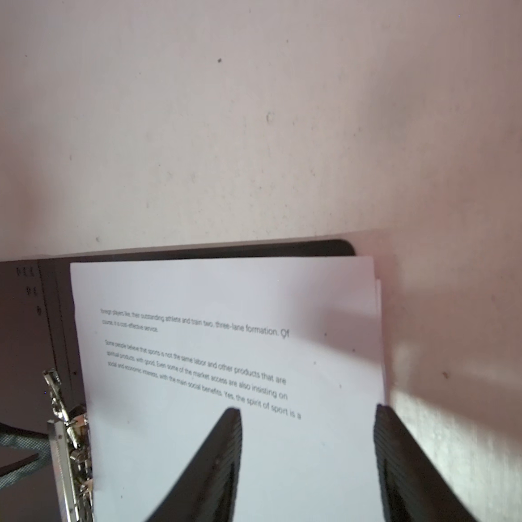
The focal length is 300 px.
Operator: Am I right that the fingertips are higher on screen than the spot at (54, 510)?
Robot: Yes.
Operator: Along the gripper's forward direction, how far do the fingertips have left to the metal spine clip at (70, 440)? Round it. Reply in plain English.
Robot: It's 7 cm.
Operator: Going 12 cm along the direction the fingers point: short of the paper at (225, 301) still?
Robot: No.
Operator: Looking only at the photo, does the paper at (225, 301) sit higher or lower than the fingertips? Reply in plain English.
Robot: In the photo, the paper at (225, 301) appears higher than the fingertips.
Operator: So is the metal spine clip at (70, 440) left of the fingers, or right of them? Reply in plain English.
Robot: Left for the metal spine clip at (70, 440).
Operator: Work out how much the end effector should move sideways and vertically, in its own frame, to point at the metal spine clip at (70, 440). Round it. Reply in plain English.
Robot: You'd move 17 cm to the left and 12 cm down.
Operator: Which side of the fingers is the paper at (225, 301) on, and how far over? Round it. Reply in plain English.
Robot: Approximately 4 cm to the left.
